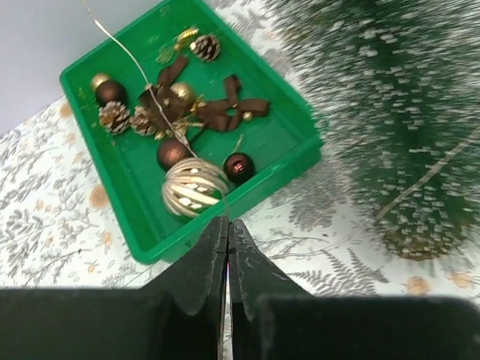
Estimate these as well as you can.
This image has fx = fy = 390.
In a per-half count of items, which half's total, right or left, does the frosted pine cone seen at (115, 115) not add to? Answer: right
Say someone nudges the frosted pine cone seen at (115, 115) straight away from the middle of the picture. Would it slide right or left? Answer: left
